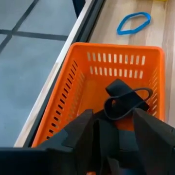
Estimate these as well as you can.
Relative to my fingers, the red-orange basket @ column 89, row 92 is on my left.
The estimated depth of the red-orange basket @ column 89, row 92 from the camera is 22.6cm.
